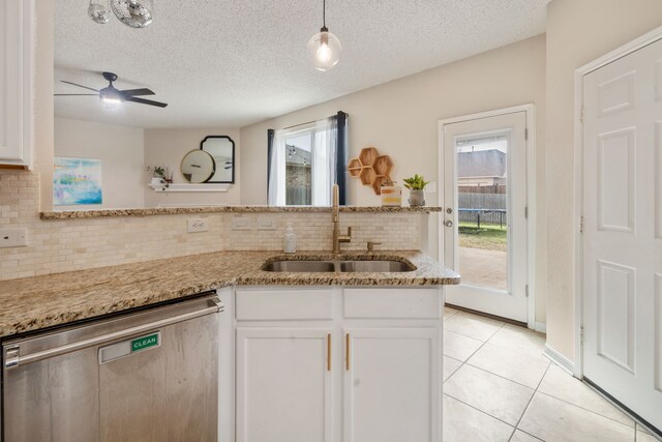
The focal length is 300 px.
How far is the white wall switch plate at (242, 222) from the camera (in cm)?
181.1
